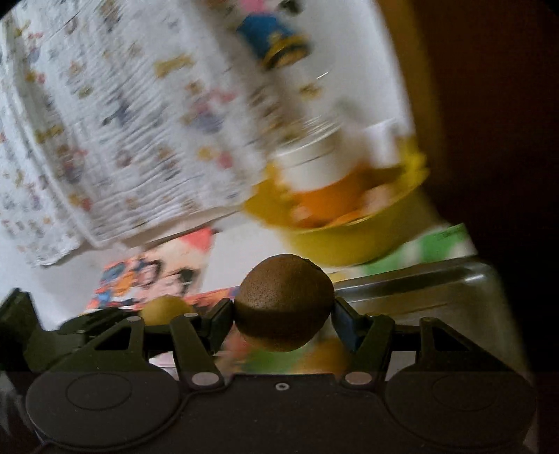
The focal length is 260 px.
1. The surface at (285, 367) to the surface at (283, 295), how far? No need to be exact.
15 cm or so.
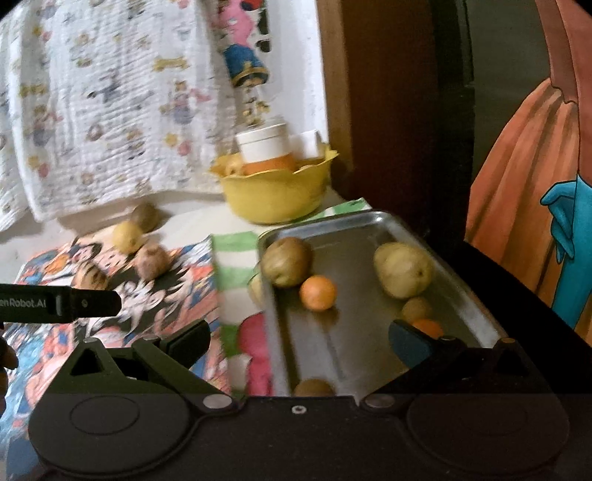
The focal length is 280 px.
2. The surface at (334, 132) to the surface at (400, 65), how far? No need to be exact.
18 cm or so.
